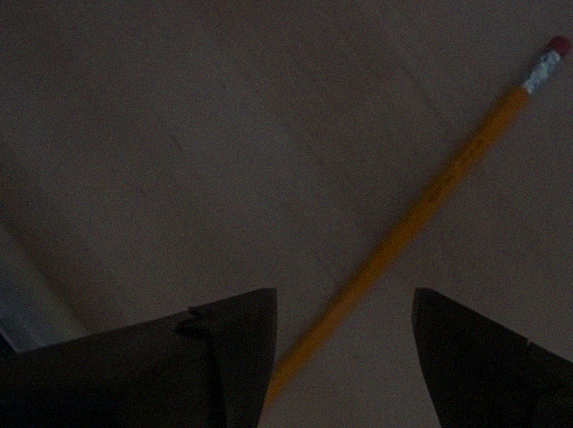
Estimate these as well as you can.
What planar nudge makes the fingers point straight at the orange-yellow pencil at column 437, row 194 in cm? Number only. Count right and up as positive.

[3, 2]

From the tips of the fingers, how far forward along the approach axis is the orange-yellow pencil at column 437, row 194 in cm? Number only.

5

